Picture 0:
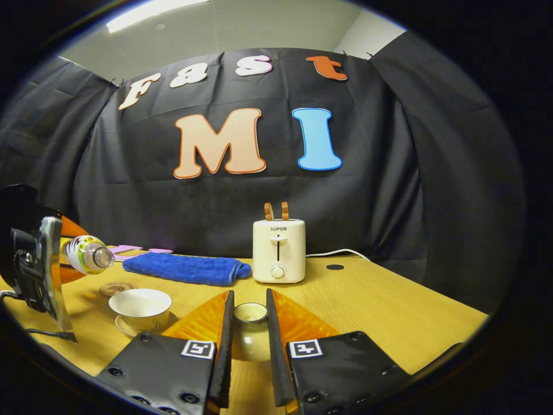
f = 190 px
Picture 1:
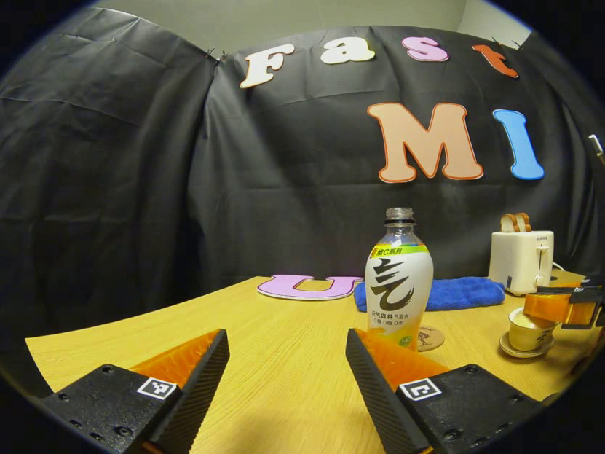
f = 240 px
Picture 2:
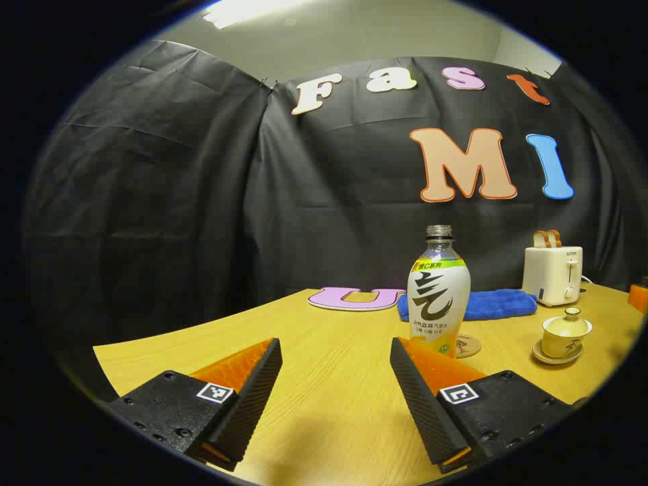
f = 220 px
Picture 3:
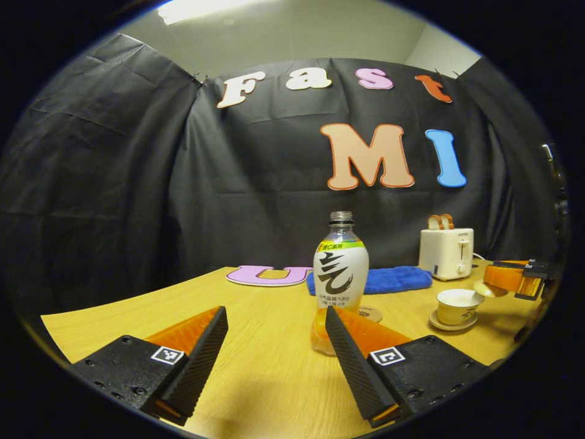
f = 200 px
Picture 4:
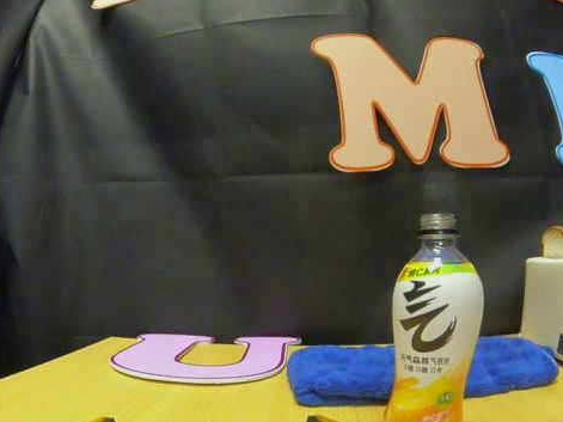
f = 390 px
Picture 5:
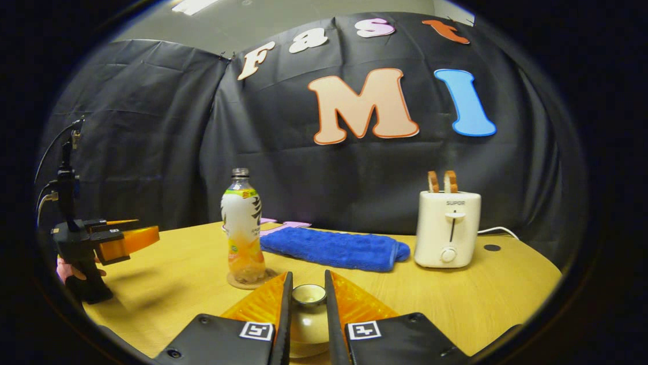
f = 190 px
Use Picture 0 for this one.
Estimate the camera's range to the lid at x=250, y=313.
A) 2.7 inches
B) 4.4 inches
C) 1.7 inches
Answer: B) 4.4 inches
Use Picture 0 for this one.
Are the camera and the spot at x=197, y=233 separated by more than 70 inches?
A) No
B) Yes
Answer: A) No
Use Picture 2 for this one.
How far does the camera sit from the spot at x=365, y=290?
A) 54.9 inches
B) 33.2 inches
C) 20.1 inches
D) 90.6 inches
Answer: B) 33.2 inches
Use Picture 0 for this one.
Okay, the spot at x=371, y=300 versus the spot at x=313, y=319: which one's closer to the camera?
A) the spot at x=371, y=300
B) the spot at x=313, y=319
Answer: B) the spot at x=313, y=319
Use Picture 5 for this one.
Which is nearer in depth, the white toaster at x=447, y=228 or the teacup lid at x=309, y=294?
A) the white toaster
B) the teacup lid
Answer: B) the teacup lid
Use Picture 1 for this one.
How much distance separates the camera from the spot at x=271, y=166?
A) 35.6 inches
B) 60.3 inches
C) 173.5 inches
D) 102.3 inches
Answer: A) 35.6 inches
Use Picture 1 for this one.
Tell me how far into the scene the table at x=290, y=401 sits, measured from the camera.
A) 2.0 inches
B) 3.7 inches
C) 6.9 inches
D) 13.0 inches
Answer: C) 6.9 inches
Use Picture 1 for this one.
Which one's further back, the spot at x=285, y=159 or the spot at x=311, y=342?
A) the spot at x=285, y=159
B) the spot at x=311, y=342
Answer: A) the spot at x=285, y=159
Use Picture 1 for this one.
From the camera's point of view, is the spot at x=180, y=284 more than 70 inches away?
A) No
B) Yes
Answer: A) No
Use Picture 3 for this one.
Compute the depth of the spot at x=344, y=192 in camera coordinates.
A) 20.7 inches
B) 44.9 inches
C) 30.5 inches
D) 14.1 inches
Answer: C) 30.5 inches
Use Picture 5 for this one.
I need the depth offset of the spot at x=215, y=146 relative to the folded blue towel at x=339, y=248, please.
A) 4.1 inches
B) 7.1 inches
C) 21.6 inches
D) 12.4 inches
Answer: C) 21.6 inches
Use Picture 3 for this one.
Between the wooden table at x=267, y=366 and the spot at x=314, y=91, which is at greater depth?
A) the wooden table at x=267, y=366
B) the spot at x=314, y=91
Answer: B) the spot at x=314, y=91
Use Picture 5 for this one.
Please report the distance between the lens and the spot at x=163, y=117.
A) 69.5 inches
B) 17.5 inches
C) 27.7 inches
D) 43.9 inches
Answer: C) 27.7 inches
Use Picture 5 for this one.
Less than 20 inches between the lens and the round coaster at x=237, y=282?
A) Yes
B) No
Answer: A) Yes
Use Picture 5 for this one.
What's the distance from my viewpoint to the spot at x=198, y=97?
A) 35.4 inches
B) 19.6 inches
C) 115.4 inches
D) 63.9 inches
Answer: A) 35.4 inches
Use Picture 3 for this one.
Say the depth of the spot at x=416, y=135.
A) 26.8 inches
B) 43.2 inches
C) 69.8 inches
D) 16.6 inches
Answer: A) 26.8 inches
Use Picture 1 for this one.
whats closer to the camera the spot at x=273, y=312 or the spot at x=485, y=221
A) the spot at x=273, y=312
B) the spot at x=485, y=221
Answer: A) the spot at x=273, y=312
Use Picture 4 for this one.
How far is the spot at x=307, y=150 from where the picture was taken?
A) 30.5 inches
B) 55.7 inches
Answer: A) 30.5 inches
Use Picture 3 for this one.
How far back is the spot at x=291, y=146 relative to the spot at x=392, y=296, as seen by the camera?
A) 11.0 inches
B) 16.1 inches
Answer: B) 16.1 inches
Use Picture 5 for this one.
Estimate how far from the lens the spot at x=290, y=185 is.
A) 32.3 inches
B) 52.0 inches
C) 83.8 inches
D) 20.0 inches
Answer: A) 32.3 inches
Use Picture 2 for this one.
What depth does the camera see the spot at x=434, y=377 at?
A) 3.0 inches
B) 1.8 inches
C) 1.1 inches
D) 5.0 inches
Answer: A) 3.0 inches
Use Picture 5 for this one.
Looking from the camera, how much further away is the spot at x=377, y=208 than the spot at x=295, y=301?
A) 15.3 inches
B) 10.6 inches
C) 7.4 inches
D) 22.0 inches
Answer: D) 22.0 inches
